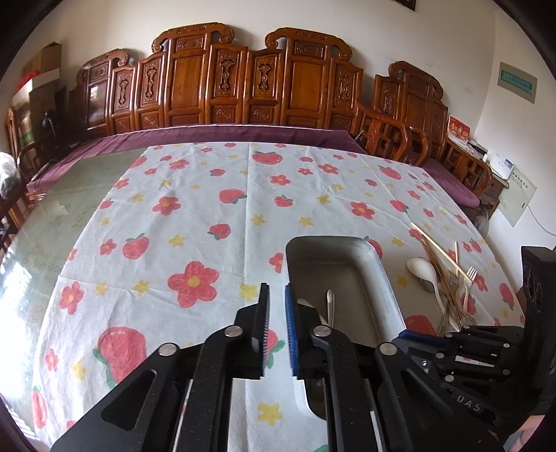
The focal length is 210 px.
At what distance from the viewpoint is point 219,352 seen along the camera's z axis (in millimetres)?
65

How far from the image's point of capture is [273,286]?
0.892ft

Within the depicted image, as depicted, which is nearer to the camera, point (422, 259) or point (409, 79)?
point (422, 259)

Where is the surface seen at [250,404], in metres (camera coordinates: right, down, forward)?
(-0.027, 0.169, 0.166)

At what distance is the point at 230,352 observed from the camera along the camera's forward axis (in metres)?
0.069

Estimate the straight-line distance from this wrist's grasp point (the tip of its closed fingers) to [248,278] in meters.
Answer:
0.152

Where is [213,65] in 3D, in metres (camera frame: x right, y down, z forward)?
(-0.366, -0.983, 0.892)

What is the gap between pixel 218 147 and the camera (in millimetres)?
561

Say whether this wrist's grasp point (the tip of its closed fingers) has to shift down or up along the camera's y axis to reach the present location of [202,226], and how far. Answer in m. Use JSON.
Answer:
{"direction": "up", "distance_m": 0.051}

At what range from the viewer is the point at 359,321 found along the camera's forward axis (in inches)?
9.61

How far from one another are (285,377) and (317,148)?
62.0cm

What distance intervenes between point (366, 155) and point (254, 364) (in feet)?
2.408

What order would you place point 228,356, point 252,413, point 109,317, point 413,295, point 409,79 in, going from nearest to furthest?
1. point 228,356
2. point 252,413
3. point 109,317
4. point 413,295
5. point 409,79

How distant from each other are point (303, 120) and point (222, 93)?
506mm

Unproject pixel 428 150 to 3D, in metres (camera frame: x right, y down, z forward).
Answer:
(0.656, -0.376, 0.704)

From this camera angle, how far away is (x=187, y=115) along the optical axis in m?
1.038

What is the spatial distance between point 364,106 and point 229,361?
1.344m

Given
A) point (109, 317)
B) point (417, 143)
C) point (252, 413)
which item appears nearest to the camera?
point (252, 413)

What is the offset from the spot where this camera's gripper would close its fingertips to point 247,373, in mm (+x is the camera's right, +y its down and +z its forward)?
(-11, 15, -65)

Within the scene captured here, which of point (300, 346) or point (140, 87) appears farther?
point (140, 87)

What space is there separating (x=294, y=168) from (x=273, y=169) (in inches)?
2.21

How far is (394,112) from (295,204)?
1286mm

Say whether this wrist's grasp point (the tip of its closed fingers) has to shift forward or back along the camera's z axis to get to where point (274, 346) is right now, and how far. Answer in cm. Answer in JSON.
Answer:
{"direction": "forward", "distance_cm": 8.5}

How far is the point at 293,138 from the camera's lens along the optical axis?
37.66 inches

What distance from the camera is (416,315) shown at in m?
0.252

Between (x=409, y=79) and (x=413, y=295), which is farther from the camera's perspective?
(x=409, y=79)

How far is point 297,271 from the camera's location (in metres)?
0.289
